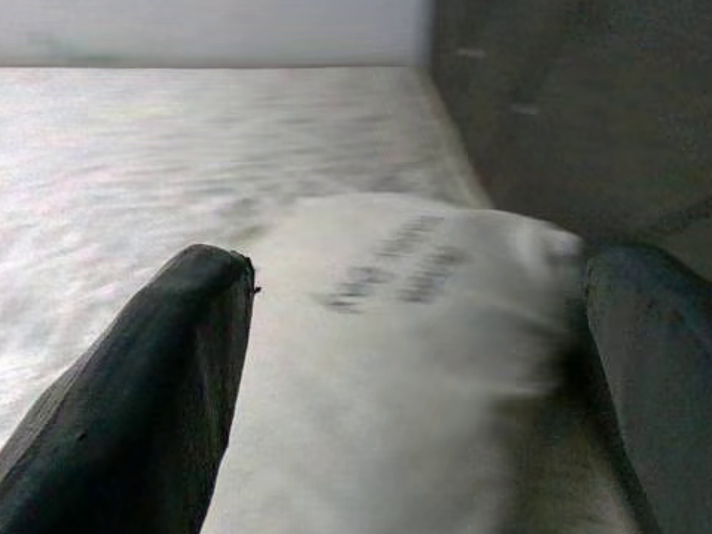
From the lens, the spot at pixel (193,158) is about 98.4 cm away.
From the lens, the spot at pixel (644,479) is about 8.7 cm away.
From the lens, the spot at pixel (666,405) is about 8.0 cm away.
From the lens, the spot at pixel (613,286) is about 9.6 cm away.
From the lens, the spot at pixel (336,116) is about 111.9 cm away.
From the lens, the spot at pixel (467,161) is about 94.1 cm away.
The spot at pixel (479,189) has a depth from the camera of 87.5 cm.
